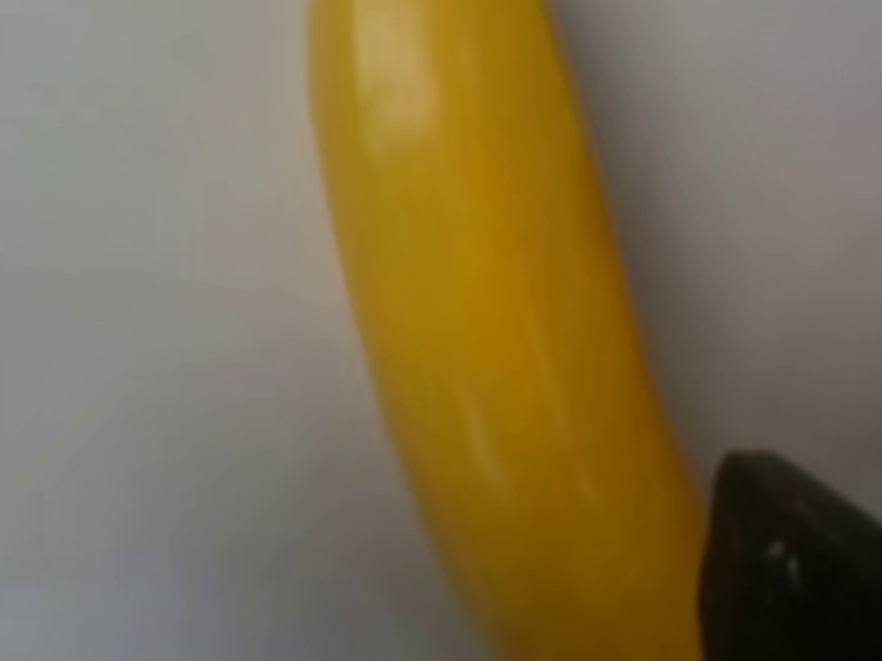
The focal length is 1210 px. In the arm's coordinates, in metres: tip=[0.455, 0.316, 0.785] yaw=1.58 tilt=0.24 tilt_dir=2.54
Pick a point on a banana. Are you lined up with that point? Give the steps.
Banana: at (549, 477)
Going straight down, the gripper lands at: (238, 326)
Gap right in the image ≈ 0.034 m
Gap up in the image ≈ -0.009 m
Image right, in the arm's axes = (cos(yaw), sin(yaw)) = (cos(1.58), sin(1.58)) = (-0.009, 1.000)
Image up, in the arm's axes = (-sin(yaw), cos(yaw)) = (-1.000, -0.009)
Move = gap right · image right + gap up · image up = 0.034 · (-0.009, 1.000) + (-0.009) · (-1.000, -0.009) = (0.009, 0.034) m
New position = tip + move = (0.455, 0.316) + (0.009, 0.034) = (0.464, 0.350) m
Distance to move = √(0.009² + 0.034²) = 0.035 m
Lined up (within 0.02 m)? 0.035 ≥ 0.02, so no
